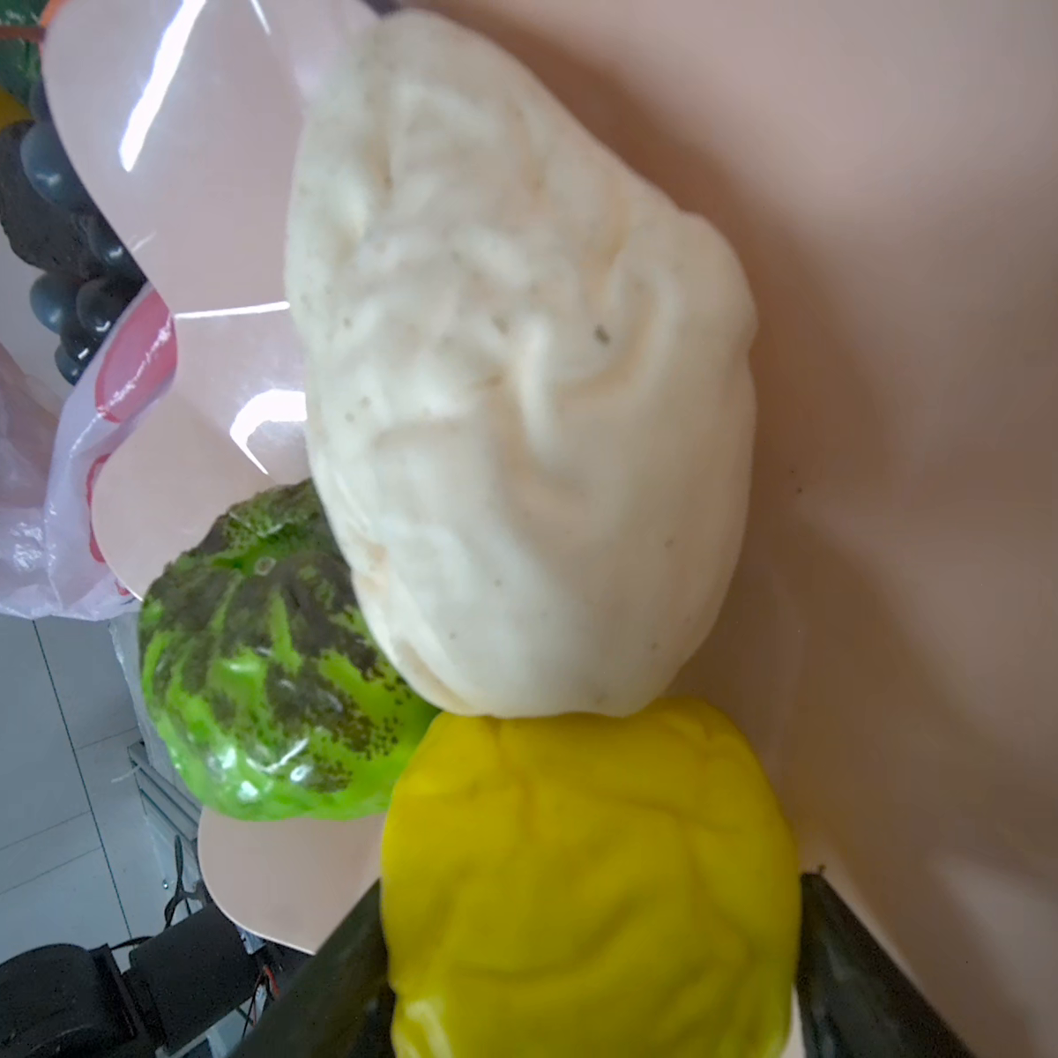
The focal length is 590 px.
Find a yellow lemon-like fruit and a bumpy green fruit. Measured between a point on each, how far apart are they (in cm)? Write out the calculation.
Yellow lemon-like fruit: pixel (590, 865), depth ≈ 6.8 cm
Bumpy green fruit: pixel (290, 721), depth ≈ 9.4 cm
Gap across the image ≈ 4.9 cm
Depth gap = 9.4 − 6.8 = 2.6 cm
Total distance = √(gap across the image² + depth gap²) = √(4.9² + 2.6²) = 5.5 cm
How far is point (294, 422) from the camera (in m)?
0.15
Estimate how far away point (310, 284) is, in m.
0.07
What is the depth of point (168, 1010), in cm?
35.3
